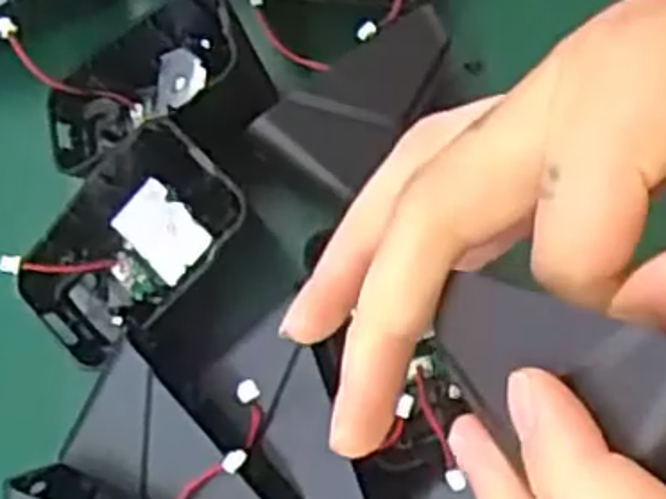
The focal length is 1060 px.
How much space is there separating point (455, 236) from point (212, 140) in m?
0.15

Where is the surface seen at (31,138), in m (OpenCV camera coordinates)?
(-0.100, -0.038, 0.372)

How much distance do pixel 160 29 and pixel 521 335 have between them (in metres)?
0.20

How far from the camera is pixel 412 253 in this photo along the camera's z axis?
215 mm

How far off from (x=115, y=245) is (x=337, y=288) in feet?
0.39

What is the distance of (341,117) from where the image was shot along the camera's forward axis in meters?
0.31

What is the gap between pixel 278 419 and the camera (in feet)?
0.95

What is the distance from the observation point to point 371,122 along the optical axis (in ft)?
1.02

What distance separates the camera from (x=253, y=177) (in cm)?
34.9

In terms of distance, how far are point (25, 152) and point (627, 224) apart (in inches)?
9.32

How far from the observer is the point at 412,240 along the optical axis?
0.21 m

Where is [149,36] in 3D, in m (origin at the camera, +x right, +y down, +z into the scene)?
(-0.059, -0.069, 0.349)

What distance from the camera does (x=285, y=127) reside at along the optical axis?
311 millimetres

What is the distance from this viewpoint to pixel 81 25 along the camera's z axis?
37.6 centimetres

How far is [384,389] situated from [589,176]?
60 mm

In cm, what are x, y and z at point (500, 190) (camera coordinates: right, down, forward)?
(3.4, -1.2, 21.2)

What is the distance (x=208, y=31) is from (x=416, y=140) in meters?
0.13

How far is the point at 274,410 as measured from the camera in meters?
0.29
